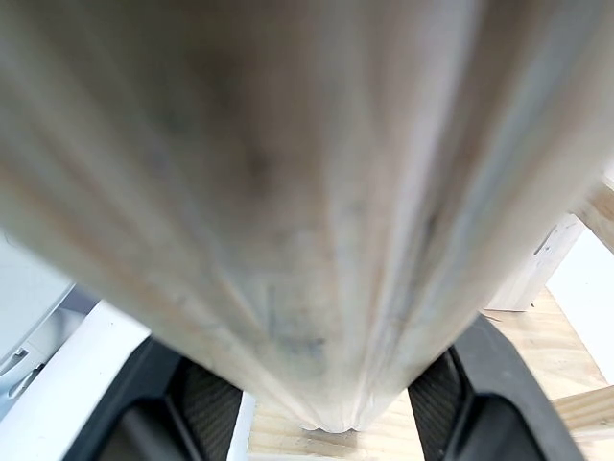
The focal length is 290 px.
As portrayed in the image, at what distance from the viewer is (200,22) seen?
0.208ft

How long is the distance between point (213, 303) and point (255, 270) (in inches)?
0.57

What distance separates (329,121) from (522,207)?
43 millimetres

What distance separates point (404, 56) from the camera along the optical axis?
0.06 metres

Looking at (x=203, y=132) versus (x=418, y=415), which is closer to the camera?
(x=203, y=132)

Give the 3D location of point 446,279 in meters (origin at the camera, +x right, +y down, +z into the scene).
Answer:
(0.027, 0.007, 0.062)

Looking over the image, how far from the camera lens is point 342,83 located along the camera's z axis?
0.06 meters

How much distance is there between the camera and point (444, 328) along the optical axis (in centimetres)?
6.2

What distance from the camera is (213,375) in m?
0.07

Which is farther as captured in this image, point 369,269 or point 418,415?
point 418,415

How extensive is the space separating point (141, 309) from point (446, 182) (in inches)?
2.92

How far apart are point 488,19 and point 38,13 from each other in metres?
0.10

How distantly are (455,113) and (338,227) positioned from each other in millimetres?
34

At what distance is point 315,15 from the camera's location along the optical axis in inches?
2.42

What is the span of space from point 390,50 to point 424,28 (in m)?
0.01

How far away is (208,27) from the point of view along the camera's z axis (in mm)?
62

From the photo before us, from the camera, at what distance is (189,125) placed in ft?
0.17

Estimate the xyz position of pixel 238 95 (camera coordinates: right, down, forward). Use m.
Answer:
(-0.016, -0.030, 0.058)

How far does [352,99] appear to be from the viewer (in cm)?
6.2

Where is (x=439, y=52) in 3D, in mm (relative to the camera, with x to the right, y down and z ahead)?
(24, -39, 59)
